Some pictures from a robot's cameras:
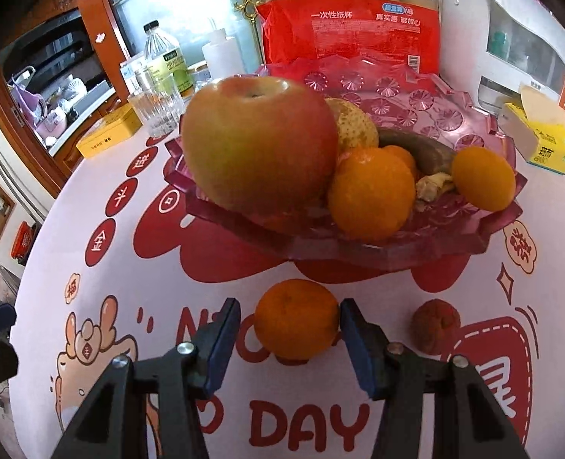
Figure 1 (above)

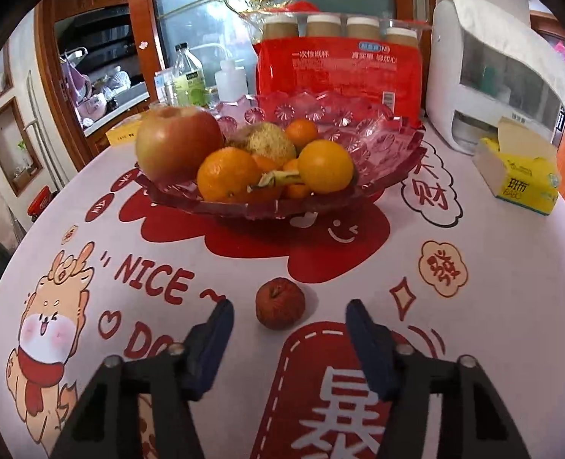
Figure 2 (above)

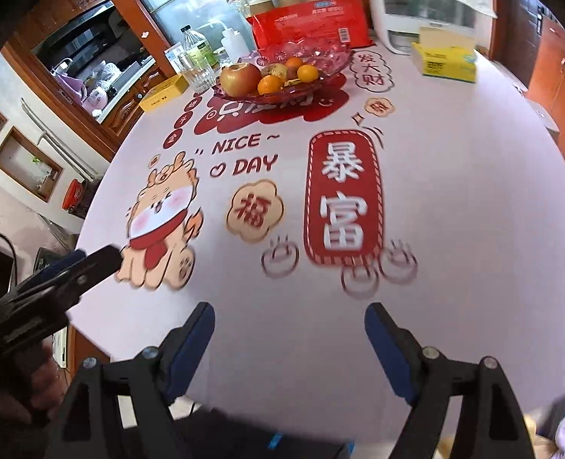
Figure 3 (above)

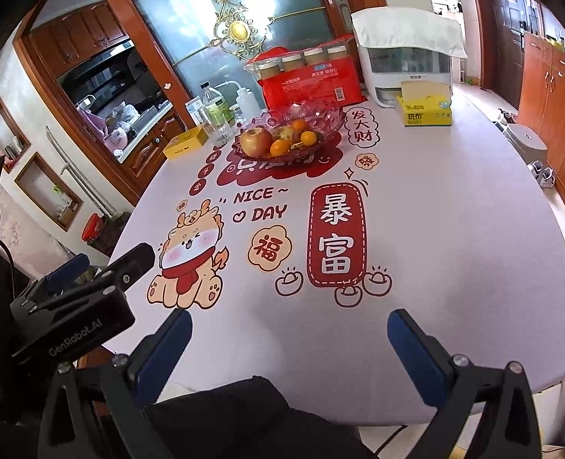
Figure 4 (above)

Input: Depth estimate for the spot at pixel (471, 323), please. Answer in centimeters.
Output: I'd say 21.1 cm.
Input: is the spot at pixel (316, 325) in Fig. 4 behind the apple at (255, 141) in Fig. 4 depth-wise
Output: No
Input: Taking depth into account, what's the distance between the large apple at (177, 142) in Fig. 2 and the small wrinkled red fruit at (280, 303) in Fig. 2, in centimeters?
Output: About 11.8 cm apart.
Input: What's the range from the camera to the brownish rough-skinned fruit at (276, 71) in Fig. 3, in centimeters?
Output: The brownish rough-skinned fruit at (276, 71) in Fig. 3 sits about 34.6 cm away.
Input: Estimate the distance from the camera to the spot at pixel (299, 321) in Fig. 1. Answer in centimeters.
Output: 9.9 cm.
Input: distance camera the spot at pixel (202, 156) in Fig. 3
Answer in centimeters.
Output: The spot at pixel (202, 156) in Fig. 3 sits about 39.1 cm away.
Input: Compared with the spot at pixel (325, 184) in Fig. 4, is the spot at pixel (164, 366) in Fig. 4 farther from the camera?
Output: No
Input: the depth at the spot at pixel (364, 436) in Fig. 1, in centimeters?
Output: The camera is 8.6 cm from the spot at pixel (364, 436) in Fig. 1.
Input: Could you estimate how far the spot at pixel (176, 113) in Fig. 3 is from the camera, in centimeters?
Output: Looks like 53.0 cm.
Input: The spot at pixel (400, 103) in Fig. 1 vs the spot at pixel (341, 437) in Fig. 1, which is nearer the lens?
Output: It's the spot at pixel (341, 437) in Fig. 1.
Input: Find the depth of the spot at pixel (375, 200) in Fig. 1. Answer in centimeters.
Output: Close to 8.2 cm.
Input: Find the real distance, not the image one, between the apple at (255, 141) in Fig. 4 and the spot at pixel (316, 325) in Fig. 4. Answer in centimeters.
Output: My estimate is 35.1 cm.
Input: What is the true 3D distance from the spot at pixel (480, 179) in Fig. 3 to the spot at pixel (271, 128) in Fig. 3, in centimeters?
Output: Roughly 33.5 cm.
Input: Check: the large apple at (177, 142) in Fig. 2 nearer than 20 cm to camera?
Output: Yes
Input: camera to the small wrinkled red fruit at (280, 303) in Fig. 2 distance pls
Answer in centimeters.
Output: 12.7 cm.
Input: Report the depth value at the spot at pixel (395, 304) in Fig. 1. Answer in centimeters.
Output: Around 12.8 cm.
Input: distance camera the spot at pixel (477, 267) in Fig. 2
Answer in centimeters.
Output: The camera is 14.9 cm from the spot at pixel (477, 267) in Fig. 2.
